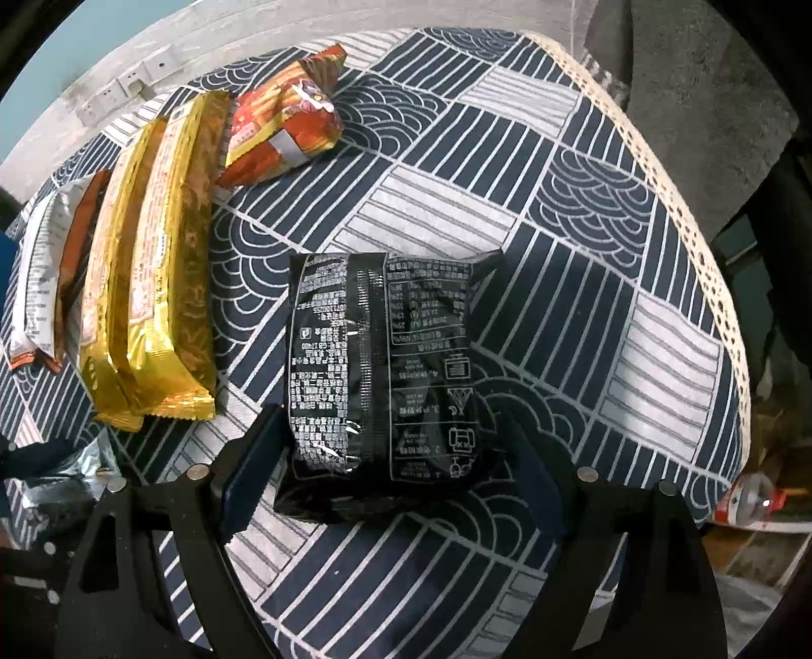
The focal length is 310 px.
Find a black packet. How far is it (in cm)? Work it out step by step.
Location: (381, 403)
Endpoints: (285, 384), (472, 387)
Size in pixels = √((472 − 285)² + (387 − 384)²) = 187 px
True size ≈ 6.2 cm
Distance = focal length × true size / size in pixels = 310 × 6.2 / 187 = 10.3 cm
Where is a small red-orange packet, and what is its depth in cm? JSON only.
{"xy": [289, 119], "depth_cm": 12.5}
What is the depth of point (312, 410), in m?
0.096
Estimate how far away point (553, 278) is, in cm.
13.4
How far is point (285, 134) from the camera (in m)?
0.130
